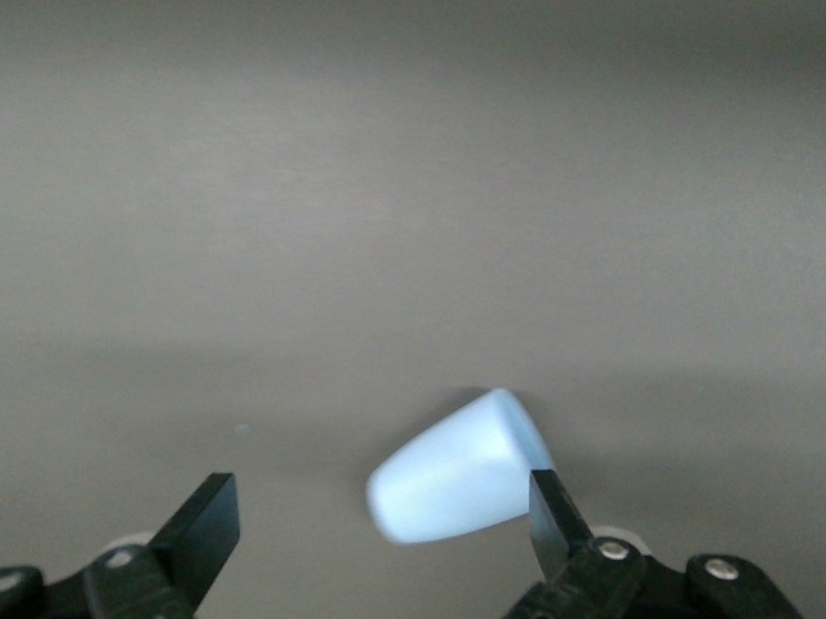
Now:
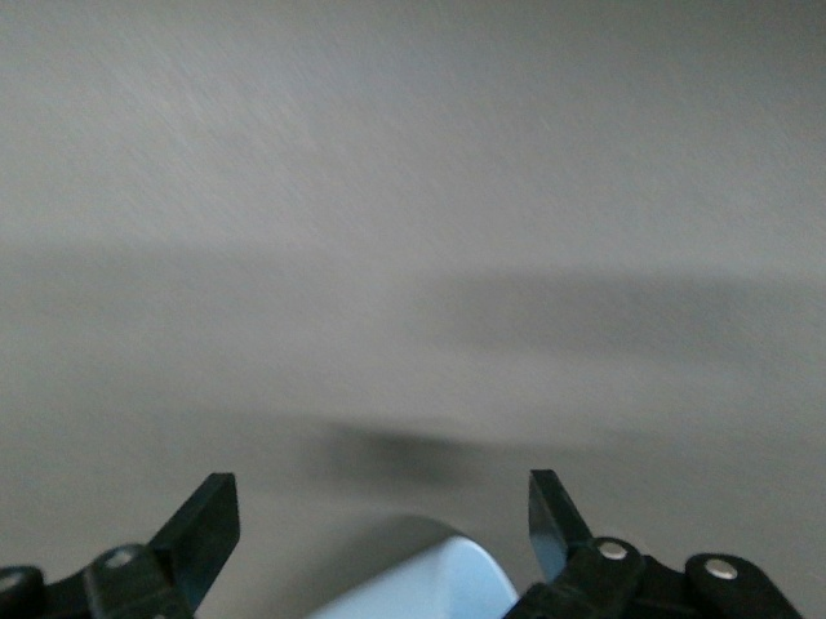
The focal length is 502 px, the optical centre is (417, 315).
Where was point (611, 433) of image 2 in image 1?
[570, 306]
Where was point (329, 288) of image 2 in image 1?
[408, 226]
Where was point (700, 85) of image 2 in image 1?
[604, 110]
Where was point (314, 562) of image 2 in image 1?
[395, 398]
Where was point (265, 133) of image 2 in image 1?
[374, 144]
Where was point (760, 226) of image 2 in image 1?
[644, 182]
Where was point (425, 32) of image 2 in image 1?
[459, 90]
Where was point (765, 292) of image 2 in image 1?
[651, 219]
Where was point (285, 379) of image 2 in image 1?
[381, 281]
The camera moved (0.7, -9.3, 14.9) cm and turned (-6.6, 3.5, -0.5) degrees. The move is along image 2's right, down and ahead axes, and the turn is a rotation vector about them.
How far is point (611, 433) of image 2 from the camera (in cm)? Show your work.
In image 1: (570, 306)
Lens distortion: small
Without the rotation = (570, 306) rotated by (6.6, -3.5, 0.5) degrees = (538, 250)
Shift in y = 250 − 433 = -183 px
Pixels from centre = 250 − 315 = -65 px
Depth = (focal length × move down − pixels from centre × move ahead) ÷ shift = (502 × (-9.3) − (-65) × 14.9) ÷ (-183) = (-4668.6 − (-968.5)) ÷ (-183) = -3700.1 ÷ (-183) = 20.2 cm
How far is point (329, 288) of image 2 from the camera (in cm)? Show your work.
In image 1: (408, 226)
Lens distortion: small
Without the rotation = (408, 226) rotated by (6.6, -3.5, 0.5) degrees = (378, 164)
Shift in y = 164 − 288 = -124 px
Pixels from centre = 164 − 315 = -151 px
Depth = (focal length × move down − pixels from centre × move ahead) ÷ shift = (502 × (-9.3) − (-151) × 14.9) ÷ (-124) = (-4668.6 − (-2249.9)) ÷ (-124) = -2418.7 ÷ (-124) = 19.5 cm
